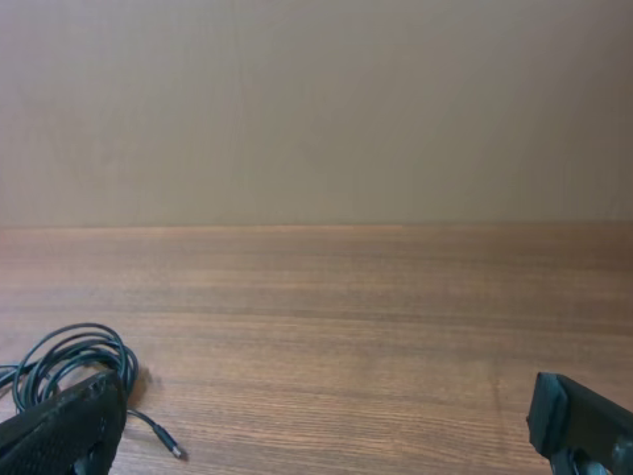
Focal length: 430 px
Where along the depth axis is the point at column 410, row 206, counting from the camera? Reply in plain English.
Depth: 0.604 metres.
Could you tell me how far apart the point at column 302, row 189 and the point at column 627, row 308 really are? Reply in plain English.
Just about 0.415 metres.
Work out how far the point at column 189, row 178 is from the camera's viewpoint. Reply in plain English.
It's about 0.652 metres away.
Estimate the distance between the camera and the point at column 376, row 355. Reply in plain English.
Roughly 0.374 metres.
